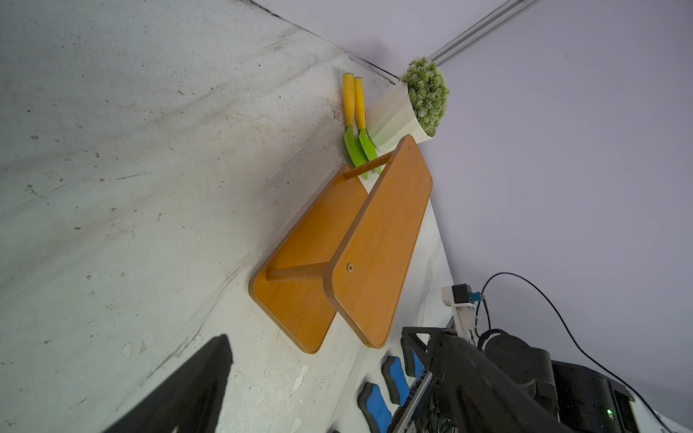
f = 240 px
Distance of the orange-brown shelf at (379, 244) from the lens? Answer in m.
Looks like 0.26 metres.
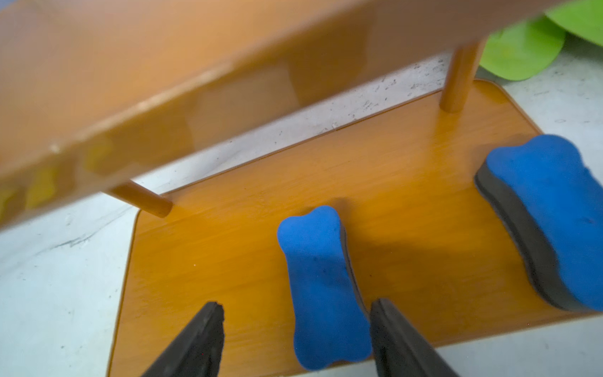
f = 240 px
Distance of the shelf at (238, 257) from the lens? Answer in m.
Looks like 0.17 metres.
